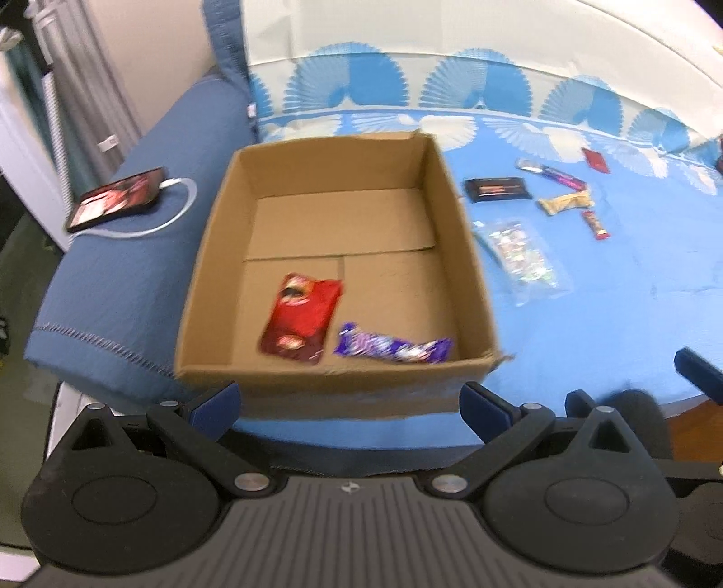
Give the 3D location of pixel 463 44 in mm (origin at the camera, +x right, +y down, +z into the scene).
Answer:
(232, -541, 526)

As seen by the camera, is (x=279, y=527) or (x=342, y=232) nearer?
(x=279, y=527)

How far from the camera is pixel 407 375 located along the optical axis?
0.861 ft

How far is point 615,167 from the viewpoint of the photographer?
1.809 feet

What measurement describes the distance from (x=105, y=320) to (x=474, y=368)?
1.166 feet

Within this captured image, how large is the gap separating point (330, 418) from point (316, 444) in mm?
34

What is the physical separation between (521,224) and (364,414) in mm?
383

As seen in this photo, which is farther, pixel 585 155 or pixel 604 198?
pixel 585 155

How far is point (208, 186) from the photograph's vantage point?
434 millimetres

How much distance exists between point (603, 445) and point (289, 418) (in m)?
0.33

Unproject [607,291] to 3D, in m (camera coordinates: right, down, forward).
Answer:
(0.387, -0.017, 0.406)

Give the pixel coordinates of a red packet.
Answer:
(300,319)

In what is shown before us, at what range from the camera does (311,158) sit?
0.46 metres

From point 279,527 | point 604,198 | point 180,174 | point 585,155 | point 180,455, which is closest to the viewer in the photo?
point 279,527

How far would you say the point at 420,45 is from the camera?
53.8 centimetres

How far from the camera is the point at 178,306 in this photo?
0.35 metres

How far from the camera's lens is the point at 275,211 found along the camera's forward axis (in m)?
0.50

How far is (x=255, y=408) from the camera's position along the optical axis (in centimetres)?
33.0
